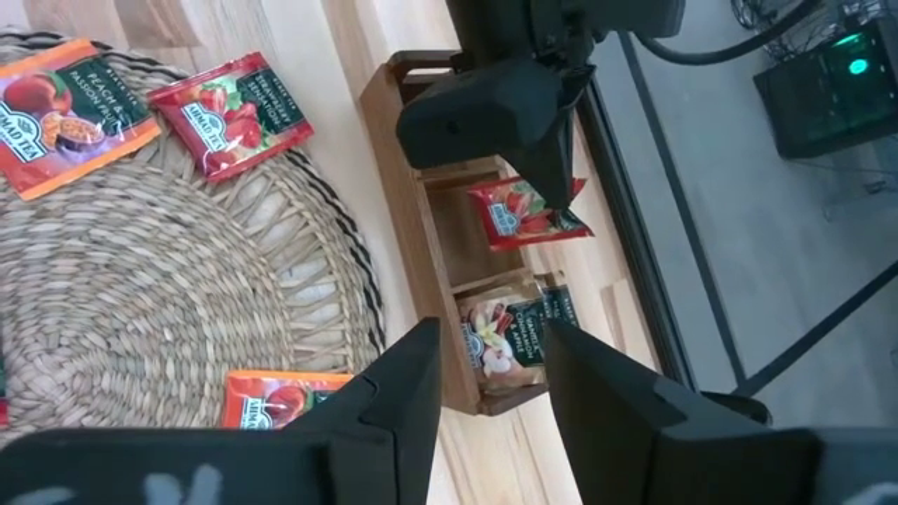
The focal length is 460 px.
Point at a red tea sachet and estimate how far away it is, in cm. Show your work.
Pixel: (229, 107)
Edge pixels: (182, 139), (283, 87)
Size in the image = sqrt((283 - 182)**2 + (139 - 87)**2) = 114 px
Actual size ~ 7.2 cm
Distance = focal length * actual size / size in the image = 460 * 7.2 / 114 = 29.1 cm
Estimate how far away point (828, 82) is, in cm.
200.2
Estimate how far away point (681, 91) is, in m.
1.917
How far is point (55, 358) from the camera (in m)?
0.231
